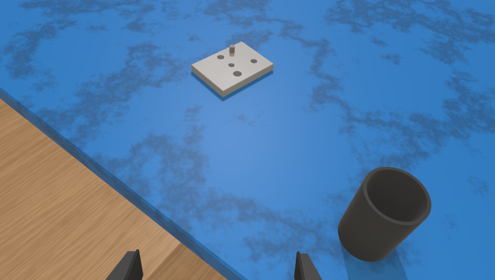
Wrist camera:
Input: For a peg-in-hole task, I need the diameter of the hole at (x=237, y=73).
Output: approx. 0.010 metres
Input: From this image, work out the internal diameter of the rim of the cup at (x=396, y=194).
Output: approx. 0.041 metres
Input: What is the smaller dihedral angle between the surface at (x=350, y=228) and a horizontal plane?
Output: approx. 89°
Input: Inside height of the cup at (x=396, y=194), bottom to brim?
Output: approx. 0.060 metres
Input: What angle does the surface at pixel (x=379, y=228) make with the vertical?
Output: approx. 0°
